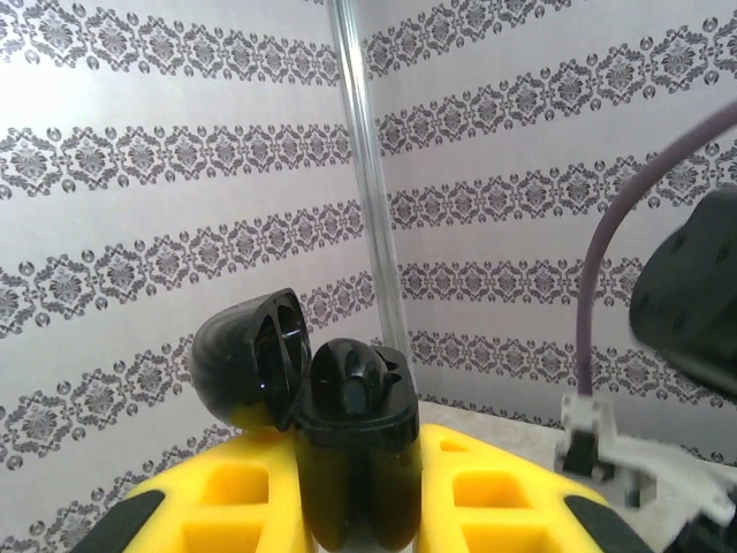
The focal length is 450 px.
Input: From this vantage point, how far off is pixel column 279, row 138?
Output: 0.709 m or so.
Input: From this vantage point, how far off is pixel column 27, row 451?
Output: 0.467 m or so.
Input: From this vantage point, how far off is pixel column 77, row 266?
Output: 0.503 m or so.
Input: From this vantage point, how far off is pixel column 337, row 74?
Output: 0.805 m or so.
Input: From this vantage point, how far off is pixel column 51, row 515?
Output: 0.482 m or so.
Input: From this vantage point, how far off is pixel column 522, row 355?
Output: 0.745 m or so.
